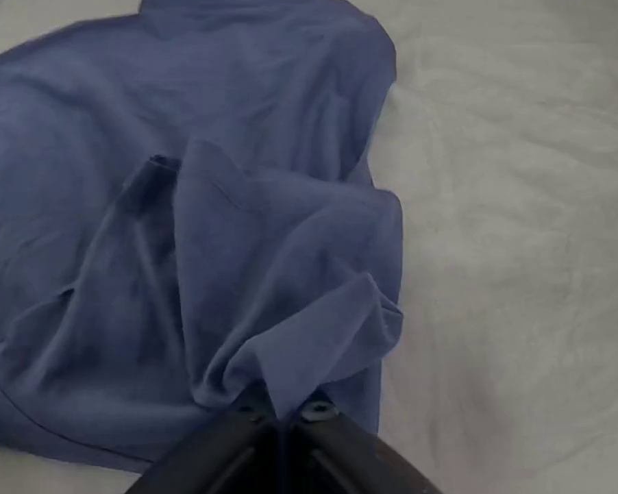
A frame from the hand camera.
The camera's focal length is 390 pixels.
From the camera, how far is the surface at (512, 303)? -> approx. 0.169 meters
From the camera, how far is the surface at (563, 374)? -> approx. 0.147 meters
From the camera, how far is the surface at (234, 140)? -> approx. 0.228 meters
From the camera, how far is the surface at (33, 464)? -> approx. 0.133 meters
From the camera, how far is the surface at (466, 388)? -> approx. 0.150 meters
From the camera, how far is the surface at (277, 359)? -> approx. 0.110 meters
